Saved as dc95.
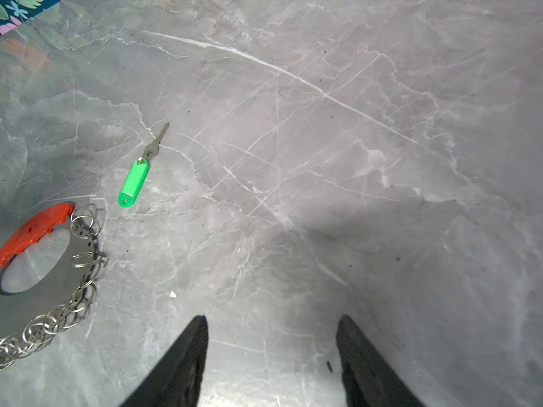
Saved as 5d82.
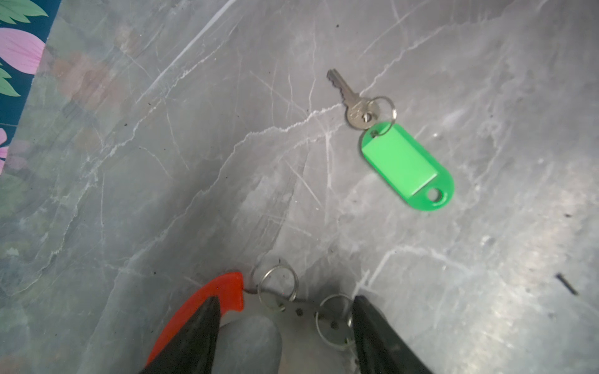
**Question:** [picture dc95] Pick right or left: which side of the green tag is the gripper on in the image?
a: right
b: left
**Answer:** a: right

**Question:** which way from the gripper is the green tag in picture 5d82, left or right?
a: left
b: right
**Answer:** b: right

